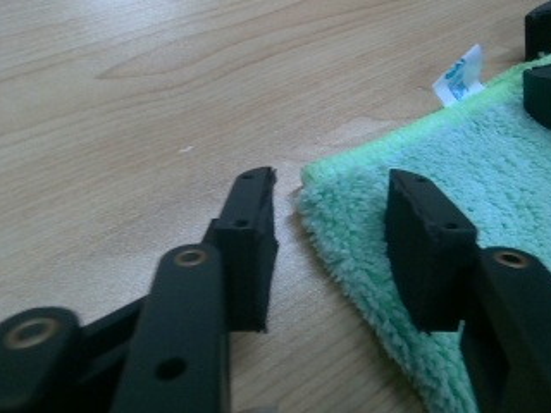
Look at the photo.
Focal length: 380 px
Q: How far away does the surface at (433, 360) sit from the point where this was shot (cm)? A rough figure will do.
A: 9 cm
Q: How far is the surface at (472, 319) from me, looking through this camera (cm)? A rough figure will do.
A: 7 cm
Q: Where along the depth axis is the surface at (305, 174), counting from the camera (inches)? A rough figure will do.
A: 4 in
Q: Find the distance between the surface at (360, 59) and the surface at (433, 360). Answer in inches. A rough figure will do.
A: 4 in
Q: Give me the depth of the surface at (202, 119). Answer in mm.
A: 125 mm
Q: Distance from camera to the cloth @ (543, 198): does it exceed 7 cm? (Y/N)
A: Y
